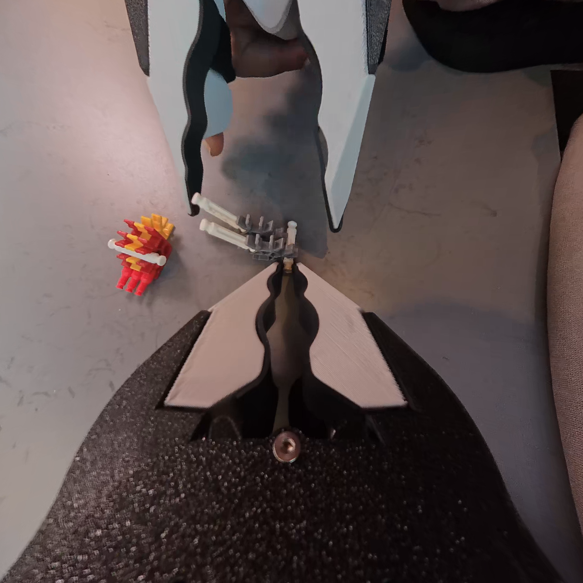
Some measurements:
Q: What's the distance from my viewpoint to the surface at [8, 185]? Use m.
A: 0.169
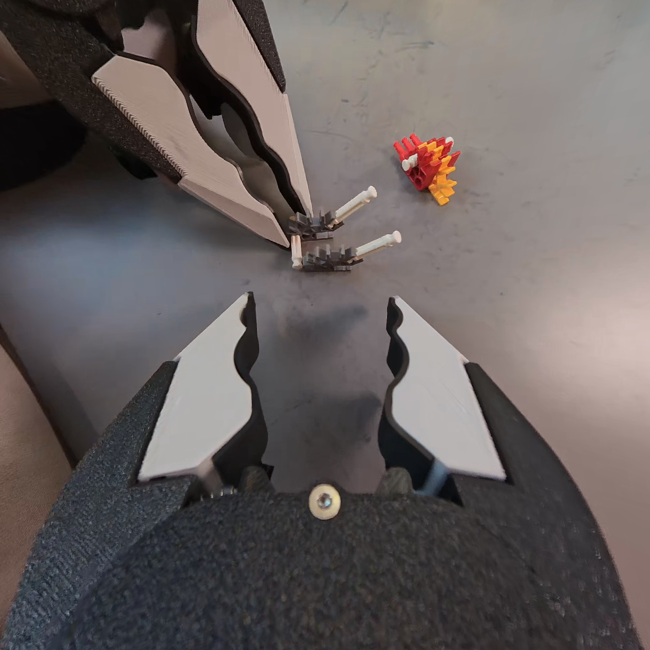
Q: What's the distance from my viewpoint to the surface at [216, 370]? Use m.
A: 0.087
